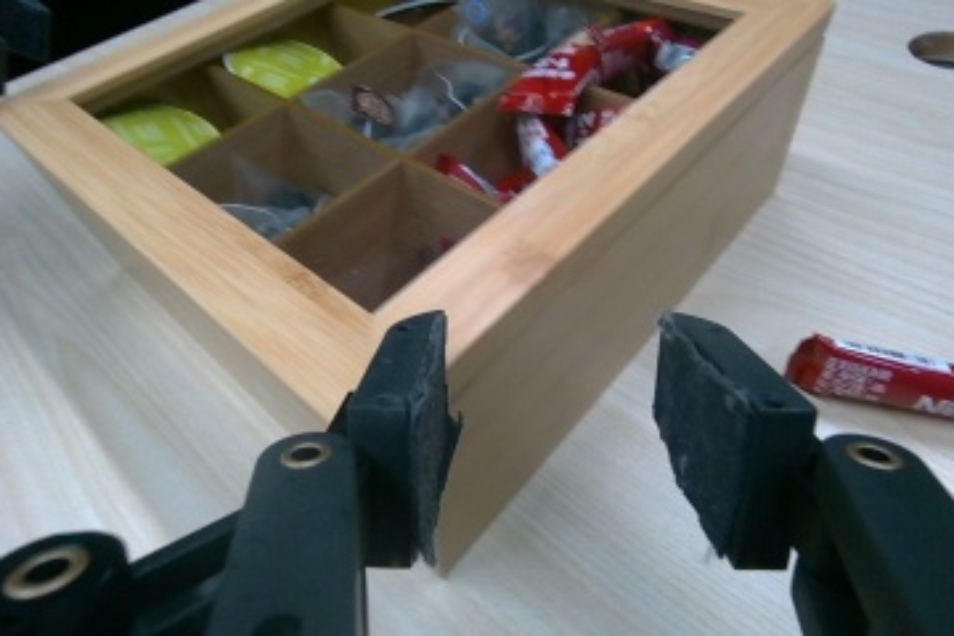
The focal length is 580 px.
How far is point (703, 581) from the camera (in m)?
0.169
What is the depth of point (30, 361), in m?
0.250
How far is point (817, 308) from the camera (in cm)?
22.9
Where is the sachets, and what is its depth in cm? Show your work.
Pixel: (923, 380)
Edges: (919, 411), (929, 359)
Apparent size = sqrt((929 - 919)**2 + (411 - 359)**2) = 53 px
True size ~ 1.7 cm
Distance from the camera = focal length * true size / apparent size = 580 * 1.7 / 53 = 18.6 cm
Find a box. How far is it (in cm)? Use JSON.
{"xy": [579, 287], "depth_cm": 15.2}
